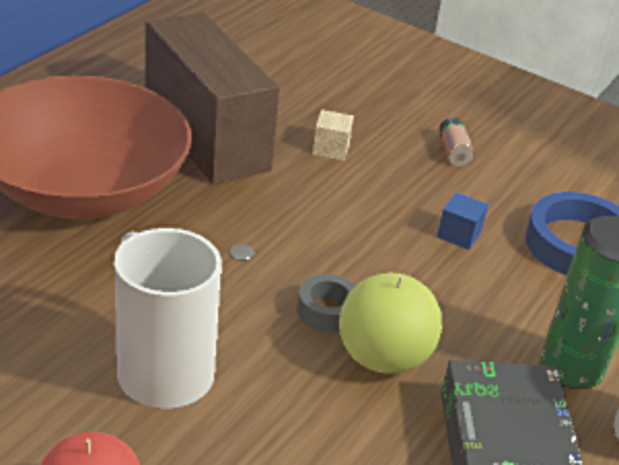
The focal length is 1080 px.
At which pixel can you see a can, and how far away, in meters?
(597, 299), 0.763 meters

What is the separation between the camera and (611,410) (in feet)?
2.65

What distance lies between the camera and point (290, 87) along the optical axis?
113.8 cm

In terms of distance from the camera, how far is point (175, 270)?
773 millimetres

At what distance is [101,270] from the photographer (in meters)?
0.88

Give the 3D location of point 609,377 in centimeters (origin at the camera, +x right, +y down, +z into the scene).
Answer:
(23.8, 11.4, 83.6)

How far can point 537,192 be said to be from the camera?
103.3 centimetres

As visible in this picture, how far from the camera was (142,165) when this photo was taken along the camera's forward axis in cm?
97.9

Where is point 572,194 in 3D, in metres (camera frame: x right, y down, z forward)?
(0.244, -0.035, 0.993)

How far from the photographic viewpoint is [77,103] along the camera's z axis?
1.00m

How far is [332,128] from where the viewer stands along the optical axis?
1.02m

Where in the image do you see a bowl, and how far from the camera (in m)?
(79, 145), 0.997 m
